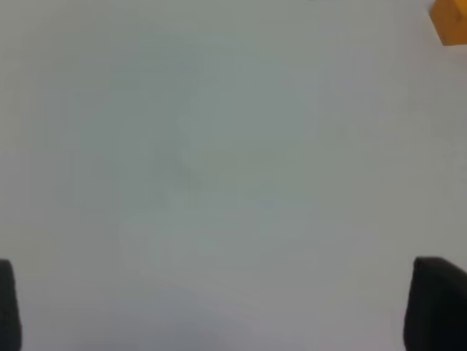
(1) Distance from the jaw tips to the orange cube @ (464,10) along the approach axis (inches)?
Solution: 14.9 inches.
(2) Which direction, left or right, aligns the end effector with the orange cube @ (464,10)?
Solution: Right.
